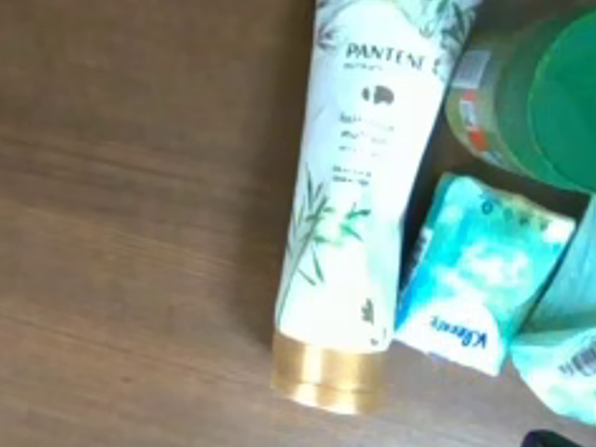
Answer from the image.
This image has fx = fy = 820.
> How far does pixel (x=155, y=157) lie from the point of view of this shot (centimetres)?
36.4 centimetres
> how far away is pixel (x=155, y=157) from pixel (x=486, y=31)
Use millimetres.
150 millimetres
